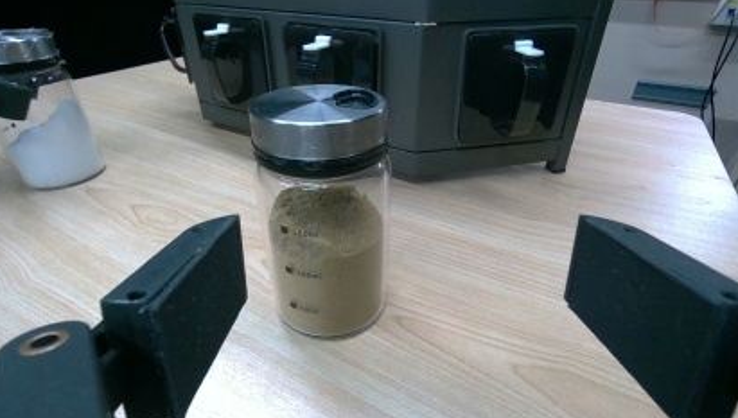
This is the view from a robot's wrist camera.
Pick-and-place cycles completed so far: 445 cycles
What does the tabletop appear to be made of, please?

Wood or wood laminate

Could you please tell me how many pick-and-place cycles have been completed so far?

445 cycles

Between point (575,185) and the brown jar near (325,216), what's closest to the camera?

The brown jar near (325,216)

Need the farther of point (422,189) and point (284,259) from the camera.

Point (422,189)

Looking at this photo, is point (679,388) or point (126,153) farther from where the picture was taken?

Point (126,153)

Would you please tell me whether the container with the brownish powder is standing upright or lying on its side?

It is standing upright.

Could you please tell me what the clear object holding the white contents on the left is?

A jar with a lid

